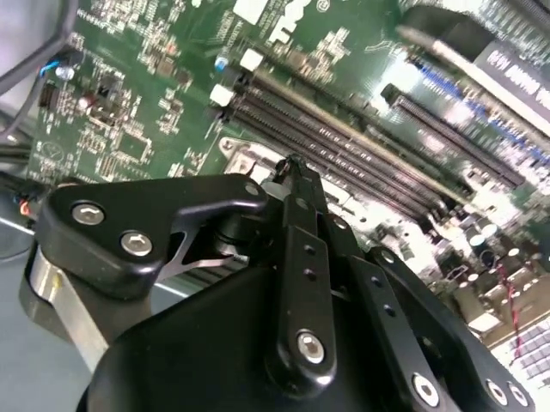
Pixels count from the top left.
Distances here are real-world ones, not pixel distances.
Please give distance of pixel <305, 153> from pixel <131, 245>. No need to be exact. 13 centimeters
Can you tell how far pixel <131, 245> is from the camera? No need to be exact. 7 centimeters
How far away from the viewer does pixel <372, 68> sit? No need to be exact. 16 centimeters
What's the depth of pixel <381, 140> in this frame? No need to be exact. 16 centimeters
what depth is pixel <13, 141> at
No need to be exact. 21 centimeters
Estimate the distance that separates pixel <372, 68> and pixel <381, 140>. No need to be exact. 4 centimeters
